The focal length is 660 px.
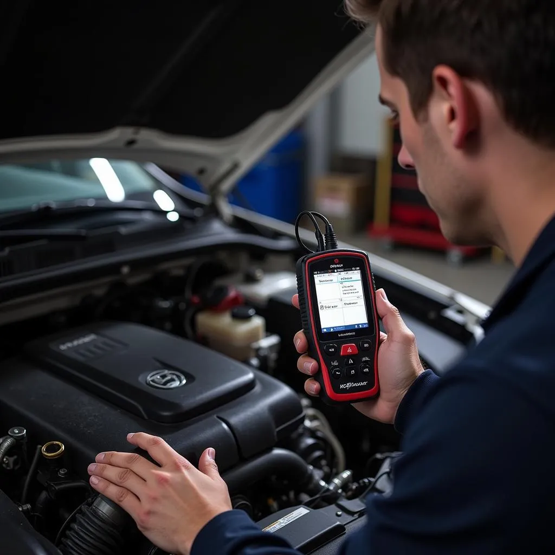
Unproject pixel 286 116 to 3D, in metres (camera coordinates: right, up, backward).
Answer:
(0.02, 0.45, -1.83)

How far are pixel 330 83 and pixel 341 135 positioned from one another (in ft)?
11.6

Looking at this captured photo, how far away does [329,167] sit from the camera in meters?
5.47

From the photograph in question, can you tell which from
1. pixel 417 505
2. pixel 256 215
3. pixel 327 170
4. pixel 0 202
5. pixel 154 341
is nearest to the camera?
pixel 417 505

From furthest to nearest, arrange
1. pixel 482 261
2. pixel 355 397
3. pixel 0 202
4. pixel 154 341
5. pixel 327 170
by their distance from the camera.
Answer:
pixel 327 170 > pixel 482 261 > pixel 0 202 > pixel 154 341 > pixel 355 397

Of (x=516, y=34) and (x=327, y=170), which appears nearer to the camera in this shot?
(x=516, y=34)

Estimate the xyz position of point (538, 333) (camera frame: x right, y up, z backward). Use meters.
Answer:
(0.26, -0.06, -0.65)

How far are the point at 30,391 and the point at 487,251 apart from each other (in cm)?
402

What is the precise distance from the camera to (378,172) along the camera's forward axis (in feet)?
16.2

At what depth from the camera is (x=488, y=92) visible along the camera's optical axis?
0.72 m

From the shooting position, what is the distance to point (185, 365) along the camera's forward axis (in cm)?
129

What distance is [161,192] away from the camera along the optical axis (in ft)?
6.69

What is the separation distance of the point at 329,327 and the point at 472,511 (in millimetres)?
536

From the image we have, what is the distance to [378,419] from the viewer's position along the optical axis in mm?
1137

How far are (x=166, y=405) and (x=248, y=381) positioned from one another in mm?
178

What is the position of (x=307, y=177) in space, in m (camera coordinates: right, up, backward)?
(0.24, 0.82, -5.37)

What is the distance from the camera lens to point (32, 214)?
5.33ft

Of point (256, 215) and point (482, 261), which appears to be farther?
point (482, 261)

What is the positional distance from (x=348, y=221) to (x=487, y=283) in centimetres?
133

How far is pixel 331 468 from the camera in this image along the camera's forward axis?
1483 mm

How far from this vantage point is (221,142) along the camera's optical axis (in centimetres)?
190

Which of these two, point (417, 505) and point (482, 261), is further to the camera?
point (482, 261)

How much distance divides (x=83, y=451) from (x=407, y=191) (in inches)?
158
